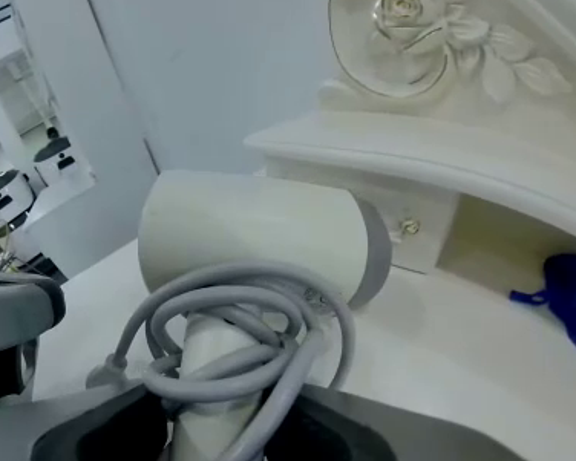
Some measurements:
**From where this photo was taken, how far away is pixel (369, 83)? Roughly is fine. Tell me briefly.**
Pixel (369, 83) sits about 230 mm away.

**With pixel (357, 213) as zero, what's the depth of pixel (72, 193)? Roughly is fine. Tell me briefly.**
By about 558 mm.

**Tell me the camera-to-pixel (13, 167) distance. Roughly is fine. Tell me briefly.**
Somewhere near 1370 mm.

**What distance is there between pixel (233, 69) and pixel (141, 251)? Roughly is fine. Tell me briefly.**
Around 401 mm, point to point.

